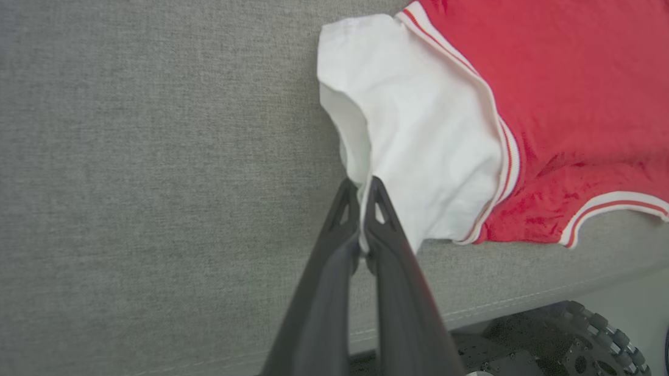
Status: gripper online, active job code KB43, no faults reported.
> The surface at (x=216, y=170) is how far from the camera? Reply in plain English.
Close to 14.6 cm.
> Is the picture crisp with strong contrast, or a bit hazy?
It looks a bit hazy, with soft, washed-out contrast.
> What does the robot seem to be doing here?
It seems to be gripping the edge of a garment, perhaps to fold or move it.
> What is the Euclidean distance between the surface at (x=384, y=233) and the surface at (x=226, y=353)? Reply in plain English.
Estimated: 11.7 cm.
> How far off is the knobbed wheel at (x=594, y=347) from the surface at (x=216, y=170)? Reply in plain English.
It's about 52.0 cm.
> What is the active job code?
KB43
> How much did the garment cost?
Can't tell from the photo.
